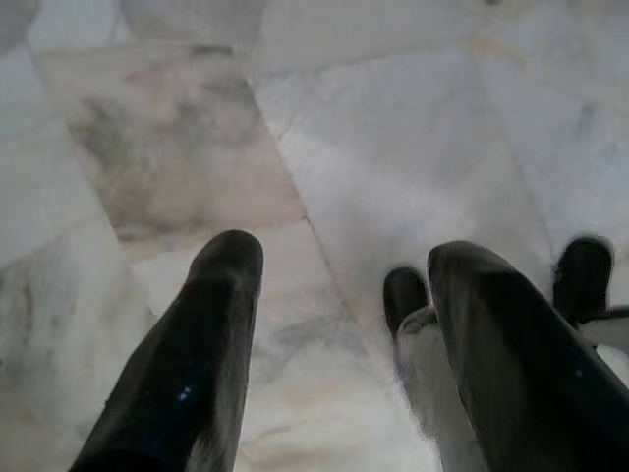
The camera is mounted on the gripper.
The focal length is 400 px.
point x=595, y=173 camera range: 596 mm.
point x=283, y=429 depth (from camera): 653 mm.
estimated depth of point x=113, y=266: 664 mm.
point x=551, y=84 z distance from camera: 590 mm.
point x=207, y=100 depth: 626 mm.
